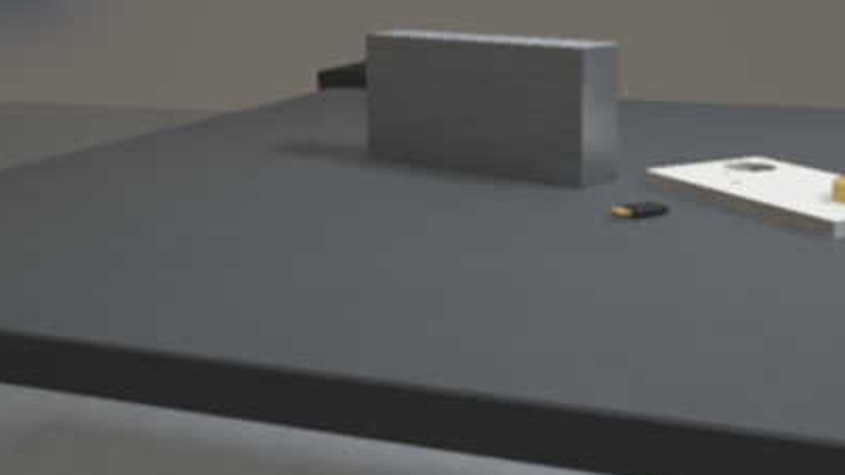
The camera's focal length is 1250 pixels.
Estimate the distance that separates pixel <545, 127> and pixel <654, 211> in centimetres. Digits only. 14.8
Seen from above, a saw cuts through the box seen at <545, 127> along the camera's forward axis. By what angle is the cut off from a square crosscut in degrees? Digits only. 43
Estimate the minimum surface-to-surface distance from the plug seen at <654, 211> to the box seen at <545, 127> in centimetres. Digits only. 8.8
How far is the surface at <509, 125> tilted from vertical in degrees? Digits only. 0
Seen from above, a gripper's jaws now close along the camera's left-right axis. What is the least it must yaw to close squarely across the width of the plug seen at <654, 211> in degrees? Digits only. 62
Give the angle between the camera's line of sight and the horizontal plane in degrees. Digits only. 14
